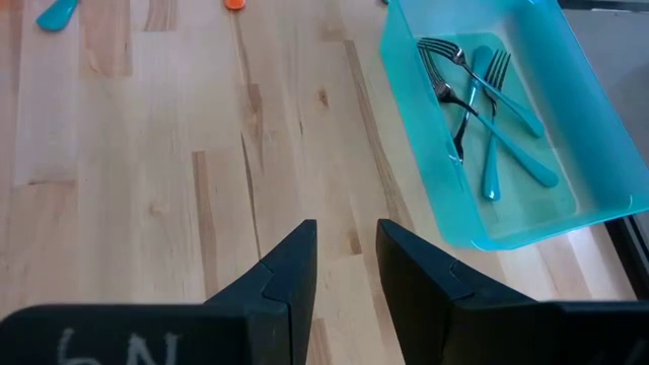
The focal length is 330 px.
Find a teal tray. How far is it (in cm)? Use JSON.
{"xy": [584, 148], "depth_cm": 34.1}
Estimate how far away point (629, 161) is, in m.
0.301
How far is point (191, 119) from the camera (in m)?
0.294
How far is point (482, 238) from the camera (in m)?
0.249
